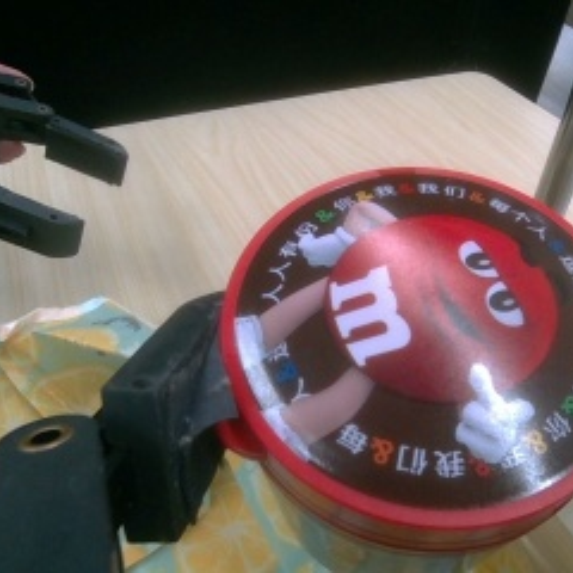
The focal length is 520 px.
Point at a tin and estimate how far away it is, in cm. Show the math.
Location: (423, 359)
Edge pixels: (296, 201), (546, 517)
Size in pixels = √((546 − 296)² + (517 − 201)²) = 403 px
Actual size ≈ 6.3 cm
Distance = focal length × actual size ÷ size in pixels = 520 × 6.3 ÷ 403 = 8.1 cm
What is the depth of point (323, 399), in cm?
7.2
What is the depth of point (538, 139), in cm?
52.7
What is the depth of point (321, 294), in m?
0.081
